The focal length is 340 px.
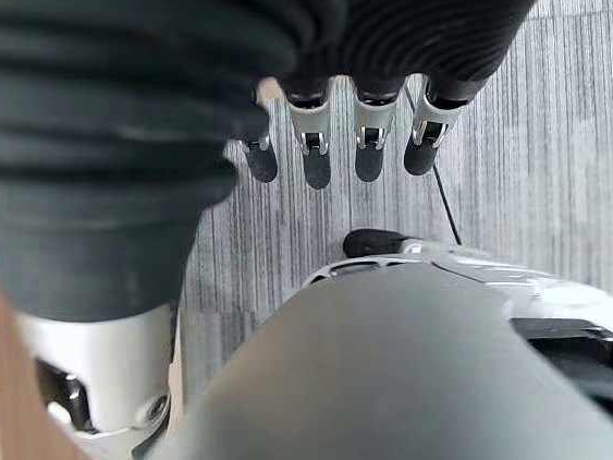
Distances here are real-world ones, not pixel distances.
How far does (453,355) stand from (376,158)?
119 millimetres

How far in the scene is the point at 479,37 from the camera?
7.8cm

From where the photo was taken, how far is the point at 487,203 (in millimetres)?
577

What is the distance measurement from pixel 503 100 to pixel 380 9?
0.63 m

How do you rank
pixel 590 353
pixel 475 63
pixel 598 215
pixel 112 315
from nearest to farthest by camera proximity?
pixel 112 315 < pixel 475 63 < pixel 590 353 < pixel 598 215

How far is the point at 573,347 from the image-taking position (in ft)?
0.41

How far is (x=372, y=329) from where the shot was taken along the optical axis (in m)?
0.09

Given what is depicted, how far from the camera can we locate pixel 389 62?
0.08 meters

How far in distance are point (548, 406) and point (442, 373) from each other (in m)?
0.03

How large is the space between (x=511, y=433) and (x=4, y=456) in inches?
35.02

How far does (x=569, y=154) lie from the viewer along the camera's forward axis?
1.855 ft

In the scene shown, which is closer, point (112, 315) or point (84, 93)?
point (84, 93)

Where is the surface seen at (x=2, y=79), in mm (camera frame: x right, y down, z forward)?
(-36, -18, 41)

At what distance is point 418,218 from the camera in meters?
0.59

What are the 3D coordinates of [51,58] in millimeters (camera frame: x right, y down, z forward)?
(-30, -20, 41)

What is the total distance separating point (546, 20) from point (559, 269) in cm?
40.3

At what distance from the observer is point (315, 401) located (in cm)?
8.9

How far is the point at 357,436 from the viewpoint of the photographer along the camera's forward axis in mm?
76

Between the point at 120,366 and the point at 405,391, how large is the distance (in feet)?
0.22

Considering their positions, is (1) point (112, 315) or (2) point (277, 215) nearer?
(1) point (112, 315)

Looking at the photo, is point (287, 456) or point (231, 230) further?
point (231, 230)

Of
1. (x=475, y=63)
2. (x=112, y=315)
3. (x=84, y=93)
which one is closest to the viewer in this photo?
(x=84, y=93)

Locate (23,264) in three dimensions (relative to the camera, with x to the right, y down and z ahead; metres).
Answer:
(-0.045, 0.006, 0.054)
